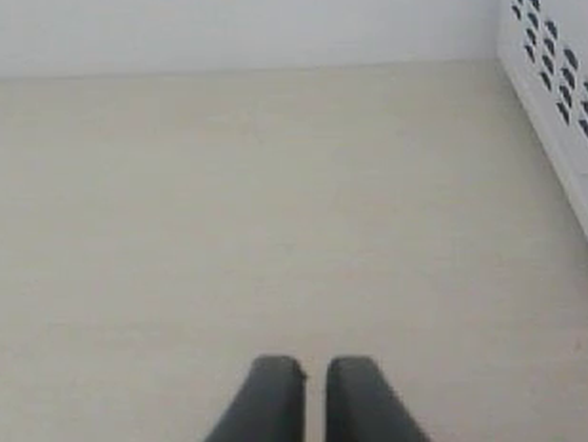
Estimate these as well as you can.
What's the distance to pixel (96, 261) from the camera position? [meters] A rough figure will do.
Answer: 0.49 meters
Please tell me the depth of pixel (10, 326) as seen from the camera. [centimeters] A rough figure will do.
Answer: 45 centimeters
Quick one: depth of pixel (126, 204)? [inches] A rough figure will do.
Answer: 21 inches
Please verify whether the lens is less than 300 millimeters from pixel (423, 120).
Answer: no
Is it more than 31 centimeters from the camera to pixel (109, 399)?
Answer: yes
